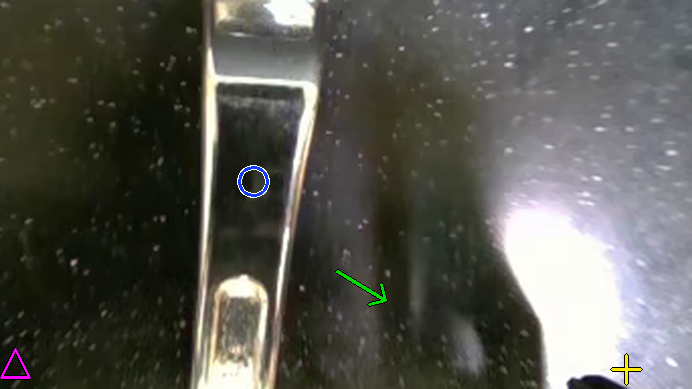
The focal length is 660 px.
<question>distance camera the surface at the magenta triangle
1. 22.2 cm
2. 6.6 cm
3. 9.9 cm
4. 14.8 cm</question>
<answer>3.</answer>
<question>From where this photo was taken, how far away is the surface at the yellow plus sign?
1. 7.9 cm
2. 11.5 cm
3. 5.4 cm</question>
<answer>2.</answer>
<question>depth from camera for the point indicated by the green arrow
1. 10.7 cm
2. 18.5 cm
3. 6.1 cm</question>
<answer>1.</answer>
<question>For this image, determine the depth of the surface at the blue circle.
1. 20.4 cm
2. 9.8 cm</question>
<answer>2.</answer>
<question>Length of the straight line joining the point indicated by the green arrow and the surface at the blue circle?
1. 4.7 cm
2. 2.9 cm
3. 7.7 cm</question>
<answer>2.</answer>
